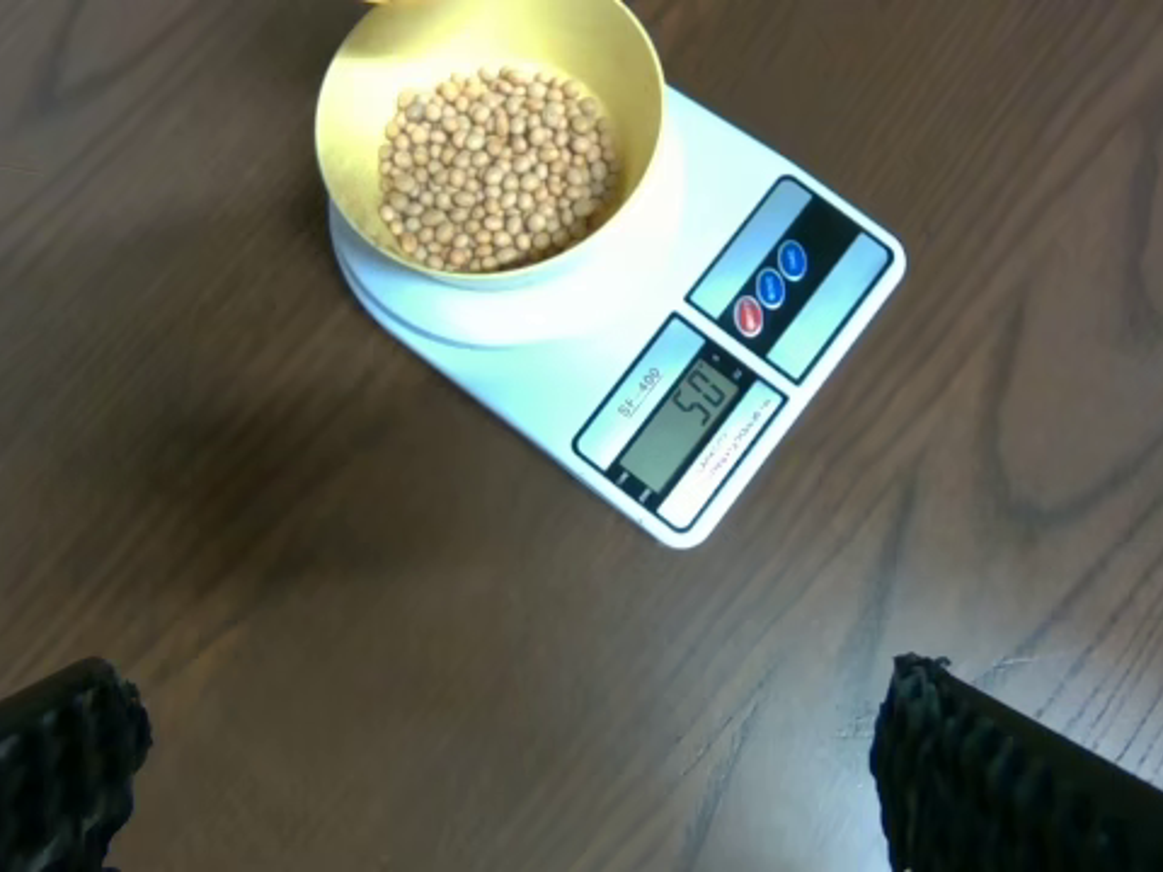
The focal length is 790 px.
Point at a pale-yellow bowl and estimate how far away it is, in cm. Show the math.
Pixel: (420, 39)
Endpoints: (318, 145), (657, 145)
Apparent size = 657 - 318 = 339 px
True size ≈ 11.7 cm
Depth = focal length * true size / apparent size = 790 * 11.7 / 339 = 27.3 cm
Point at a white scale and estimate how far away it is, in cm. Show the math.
Pixel: (657, 359)
Endpoints: (492, 409), (713, 115)
Apparent size = sqrt((713 - 492)^2 + (409 - 115)^2) = 368 px
True size ≈ 15.1 cm
Depth = focal length * true size / apparent size = 790 * 15.1 / 368 = 32.4 cm
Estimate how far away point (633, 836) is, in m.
0.287
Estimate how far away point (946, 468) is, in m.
0.302
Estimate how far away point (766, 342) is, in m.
0.303
